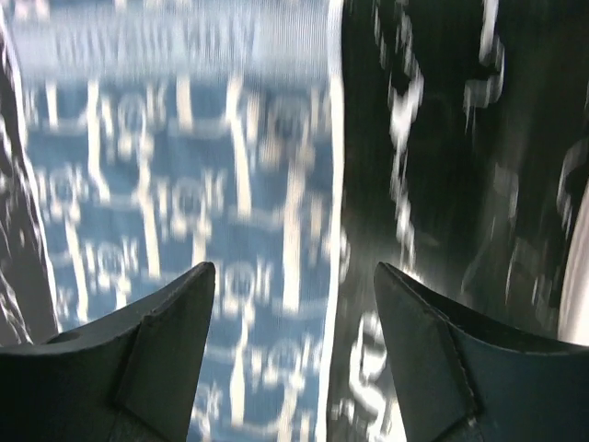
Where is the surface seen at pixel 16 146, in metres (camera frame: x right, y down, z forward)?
(-0.222, -0.062, 0.281)

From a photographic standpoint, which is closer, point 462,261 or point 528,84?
point 528,84

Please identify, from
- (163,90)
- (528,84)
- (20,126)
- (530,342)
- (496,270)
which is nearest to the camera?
(530,342)

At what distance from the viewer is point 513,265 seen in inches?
7.65

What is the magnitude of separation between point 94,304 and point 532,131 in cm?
33.4

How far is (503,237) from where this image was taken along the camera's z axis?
192 mm

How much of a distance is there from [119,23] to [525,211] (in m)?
0.26

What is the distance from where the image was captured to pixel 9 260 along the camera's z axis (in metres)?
0.32

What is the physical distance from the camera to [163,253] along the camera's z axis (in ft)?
0.87

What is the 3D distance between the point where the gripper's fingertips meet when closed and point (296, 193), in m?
0.08

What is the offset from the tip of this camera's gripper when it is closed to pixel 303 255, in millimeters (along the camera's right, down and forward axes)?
(5, 0, 82)

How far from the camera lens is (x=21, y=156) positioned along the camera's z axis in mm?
282

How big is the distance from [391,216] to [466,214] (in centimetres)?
4.0

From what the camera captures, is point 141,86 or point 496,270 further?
point 141,86

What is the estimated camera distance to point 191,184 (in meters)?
0.24

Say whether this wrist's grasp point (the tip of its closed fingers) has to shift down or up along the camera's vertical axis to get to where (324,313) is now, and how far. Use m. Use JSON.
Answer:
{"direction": "down", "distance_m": 0.039}

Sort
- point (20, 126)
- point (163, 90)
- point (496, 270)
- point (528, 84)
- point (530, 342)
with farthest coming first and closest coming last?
1. point (20, 126)
2. point (163, 90)
3. point (496, 270)
4. point (528, 84)
5. point (530, 342)

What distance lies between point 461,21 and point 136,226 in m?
0.24

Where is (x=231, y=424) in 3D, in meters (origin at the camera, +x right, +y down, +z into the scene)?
(-0.054, 0.162, 0.292)

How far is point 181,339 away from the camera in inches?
4.25

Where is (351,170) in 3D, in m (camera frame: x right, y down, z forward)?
(0.030, -0.031, 0.207)

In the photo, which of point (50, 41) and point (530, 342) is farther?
point (50, 41)

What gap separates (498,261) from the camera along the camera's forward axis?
0.644 feet

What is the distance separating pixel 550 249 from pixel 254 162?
0.17 meters

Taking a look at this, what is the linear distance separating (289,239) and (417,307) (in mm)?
140

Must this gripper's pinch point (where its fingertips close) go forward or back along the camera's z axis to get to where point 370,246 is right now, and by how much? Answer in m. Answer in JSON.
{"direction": "forward", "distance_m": 0.067}

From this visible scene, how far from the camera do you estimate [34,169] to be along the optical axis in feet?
0.92
